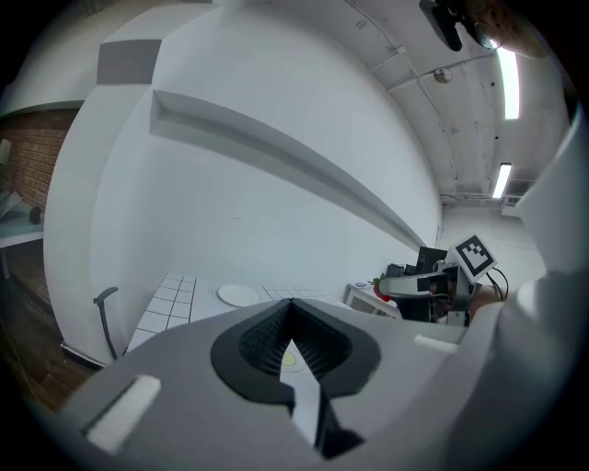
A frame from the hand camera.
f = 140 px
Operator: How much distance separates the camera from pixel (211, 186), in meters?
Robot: The camera is 0.574 meters from pixel (211, 186).
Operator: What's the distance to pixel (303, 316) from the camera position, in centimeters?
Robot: Roughly 9.1 centimeters.
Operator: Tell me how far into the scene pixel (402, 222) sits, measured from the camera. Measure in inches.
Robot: Its depth is about 50.9 inches.
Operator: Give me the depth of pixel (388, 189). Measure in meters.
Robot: It's 1.039 meters away.
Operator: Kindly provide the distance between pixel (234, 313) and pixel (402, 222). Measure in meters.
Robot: approx 1.738 meters
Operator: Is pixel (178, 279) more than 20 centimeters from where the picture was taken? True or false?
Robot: true
